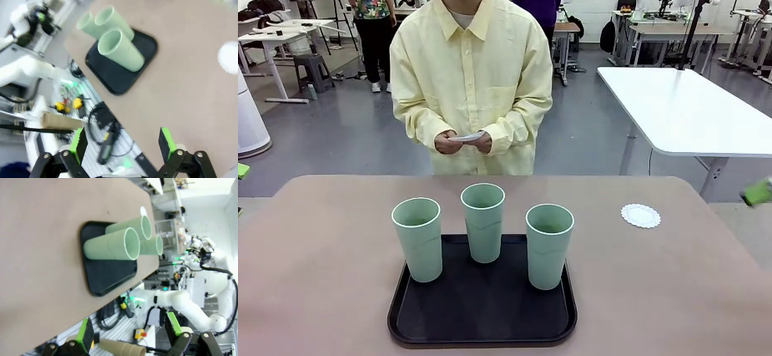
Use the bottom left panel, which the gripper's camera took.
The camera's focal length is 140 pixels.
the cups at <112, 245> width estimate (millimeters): 73
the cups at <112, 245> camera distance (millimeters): 340
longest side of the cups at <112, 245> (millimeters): 174
